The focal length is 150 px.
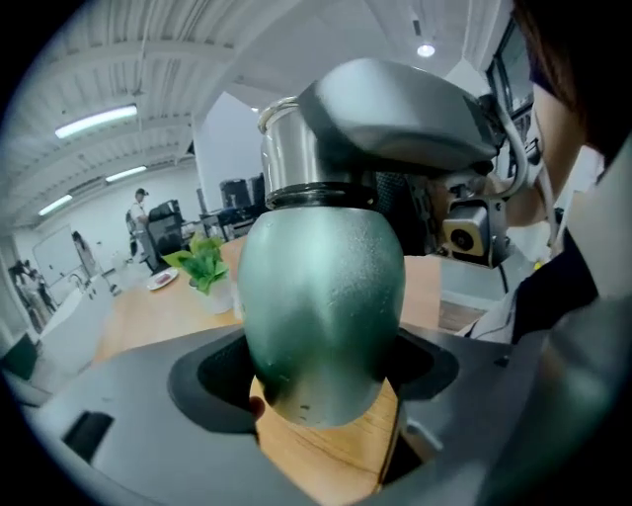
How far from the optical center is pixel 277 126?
0.050 m

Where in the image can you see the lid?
(294, 147)

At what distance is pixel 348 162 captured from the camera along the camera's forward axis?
51mm

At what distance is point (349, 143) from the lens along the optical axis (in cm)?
4.5

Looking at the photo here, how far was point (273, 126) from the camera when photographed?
52 millimetres

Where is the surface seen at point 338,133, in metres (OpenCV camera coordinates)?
(0.007, -0.041, 0.043)

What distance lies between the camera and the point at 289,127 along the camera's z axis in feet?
0.158

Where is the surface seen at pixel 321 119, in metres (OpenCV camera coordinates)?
(0.001, -0.046, 0.042)

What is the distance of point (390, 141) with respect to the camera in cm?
3.9

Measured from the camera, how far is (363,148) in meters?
0.045

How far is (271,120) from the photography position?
0.052 metres
